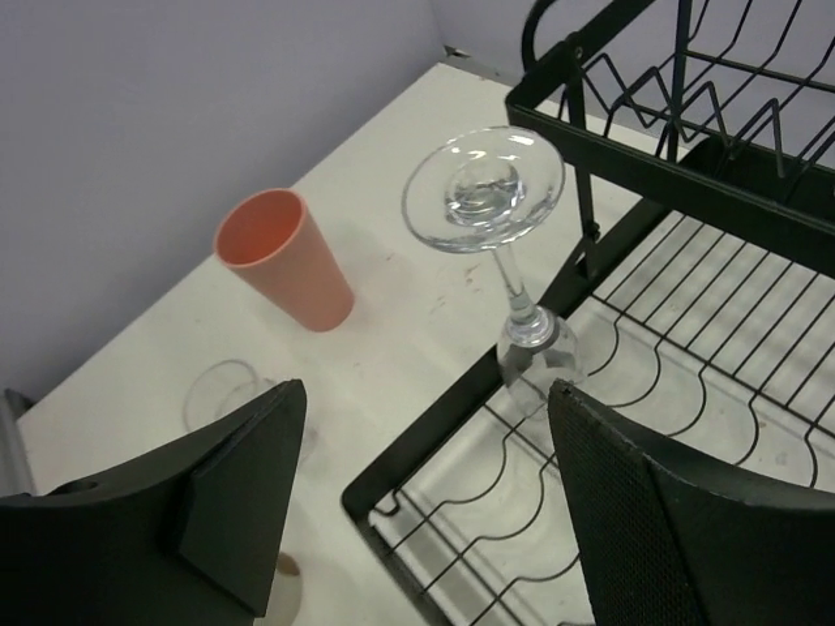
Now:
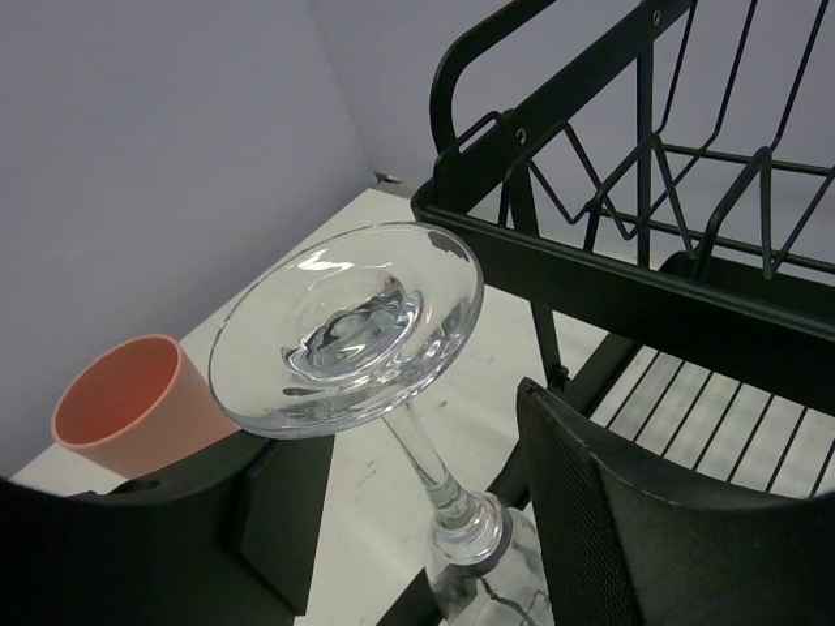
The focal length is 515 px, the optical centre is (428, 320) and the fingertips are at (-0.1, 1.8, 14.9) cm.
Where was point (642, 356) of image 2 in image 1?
[665, 224]
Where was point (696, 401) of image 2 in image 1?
[700, 261]
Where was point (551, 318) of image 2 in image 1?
[588, 181]
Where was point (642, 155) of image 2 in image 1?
[678, 60]
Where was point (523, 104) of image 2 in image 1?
[583, 29]
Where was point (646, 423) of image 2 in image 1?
[657, 276]
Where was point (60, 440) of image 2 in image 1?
[220, 258]
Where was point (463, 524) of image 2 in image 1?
[528, 323]
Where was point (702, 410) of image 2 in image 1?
[707, 268]
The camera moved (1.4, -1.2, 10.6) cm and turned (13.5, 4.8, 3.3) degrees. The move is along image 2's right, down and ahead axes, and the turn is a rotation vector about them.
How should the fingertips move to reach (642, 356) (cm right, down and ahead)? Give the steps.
In image 1: (665, 224)
Lens distortion: small
With the camera's turn undone = (665, 224) rotated by (-13.5, -4.8, -3.3) degrees = (609, 336)
Shift in x = 609 − 642 = -33 px
Pixels from centre = 609 − 428 = 181 px
Depth = (focal length × move right − pixels from centre × move ahead) / shift = (515 × 1.4 − 181 × 10.6) / (-33) = (721 − 1918.6) / (-33) = -1197.6 / (-33) = 36.3 cm
Right of the camera ≈ 15.3 cm
Down from the camera ≈ 2.6 cm
Offset = (right, down, depth) − fingertips = (15.3, 2.6, 36.3) − (-0.1, 1.8, 14.9) = (15.4, 0.8, 21.4) cm
Between the fingers? no
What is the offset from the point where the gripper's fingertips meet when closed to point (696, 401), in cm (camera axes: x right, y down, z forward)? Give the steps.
In image 1: (700, 261)
Lens distortion: small
With the camera's turn undone = (700, 261) rotated by (-13.5, -4.8, -3.3) degrees = (646, 369)
Shift in x = 646 − 696 = -50 px
Pixels from centre = 646 − 428 = 218 px
Depth = (focal length × move right − pixels from centre × move ahead) / shift = (515 × 1.4 − 218 × 10.6) / (-50) = (721 − 2310.8) / (-50) = -1589.8 / (-50) = 31.8 cm
Right of the camera ≈ 16.7 cm
Down from the camera ≈ 5.0 cm
Offset = (right, down, depth) − fingertips = (16.7, 5.0, 31.8) − (-0.1, 1.8, 14.9) = (16.8, 3.2, 16.9) cm
Between the fingers? no
